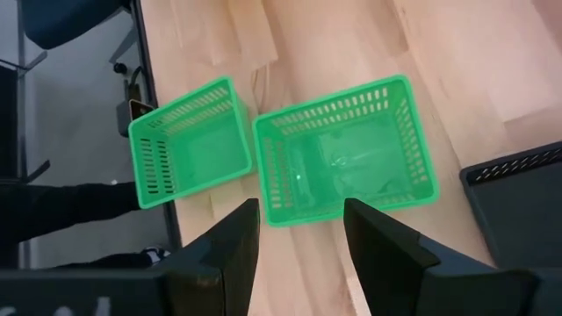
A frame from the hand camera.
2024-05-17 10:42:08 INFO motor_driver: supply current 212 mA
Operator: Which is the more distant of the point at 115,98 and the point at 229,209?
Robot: The point at 115,98.
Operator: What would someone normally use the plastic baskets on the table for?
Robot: They are normally used for holding and sorting small items.
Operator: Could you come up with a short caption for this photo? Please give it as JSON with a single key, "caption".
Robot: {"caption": "Looking down past dark gripper fingers at plastic baskets on a wooden surface"}
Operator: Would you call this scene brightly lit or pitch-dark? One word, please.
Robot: Bright
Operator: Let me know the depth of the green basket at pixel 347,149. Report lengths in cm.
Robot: 31.0 cm.
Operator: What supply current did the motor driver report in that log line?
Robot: 212 mA
